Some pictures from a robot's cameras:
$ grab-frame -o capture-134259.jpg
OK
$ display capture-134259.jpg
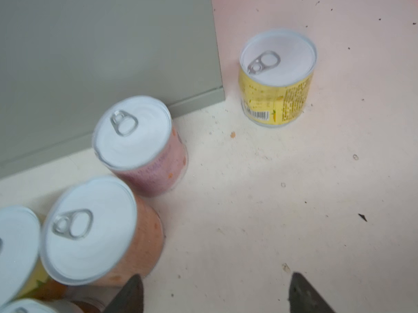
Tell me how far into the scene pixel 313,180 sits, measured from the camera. about 22.6 cm
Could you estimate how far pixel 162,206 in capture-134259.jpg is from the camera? about 23.7 cm
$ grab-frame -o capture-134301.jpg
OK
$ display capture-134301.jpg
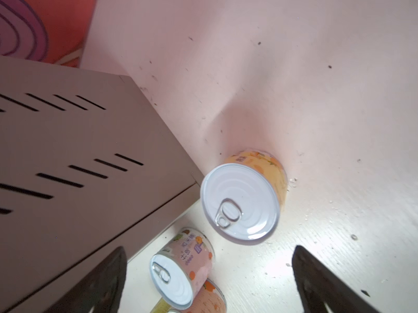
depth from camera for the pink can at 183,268 about 21.6 cm
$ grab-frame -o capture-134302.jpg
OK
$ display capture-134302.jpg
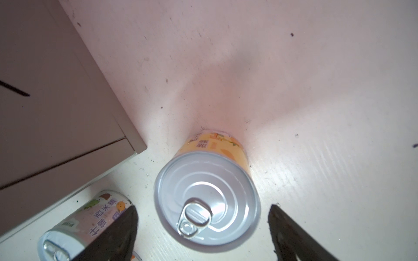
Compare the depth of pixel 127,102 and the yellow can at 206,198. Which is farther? pixel 127,102
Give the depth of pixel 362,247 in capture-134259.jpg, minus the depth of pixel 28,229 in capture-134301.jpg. 8.7 cm
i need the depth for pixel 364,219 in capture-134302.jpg about 14.1 cm
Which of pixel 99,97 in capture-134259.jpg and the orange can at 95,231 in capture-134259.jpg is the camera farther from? pixel 99,97 in capture-134259.jpg
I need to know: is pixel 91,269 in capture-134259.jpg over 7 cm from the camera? yes
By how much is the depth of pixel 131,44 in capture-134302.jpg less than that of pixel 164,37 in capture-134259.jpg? 5.6 cm
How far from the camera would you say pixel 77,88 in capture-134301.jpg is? about 19.3 cm
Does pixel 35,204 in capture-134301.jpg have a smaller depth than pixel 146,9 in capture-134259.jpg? yes
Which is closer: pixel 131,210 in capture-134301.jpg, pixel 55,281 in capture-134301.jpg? pixel 55,281 in capture-134301.jpg
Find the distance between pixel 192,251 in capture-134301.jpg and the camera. about 23.9 cm
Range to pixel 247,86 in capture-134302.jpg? about 13.7 cm
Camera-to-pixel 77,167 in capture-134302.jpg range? about 9.6 cm
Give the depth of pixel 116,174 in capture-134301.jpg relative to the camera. about 16.2 cm
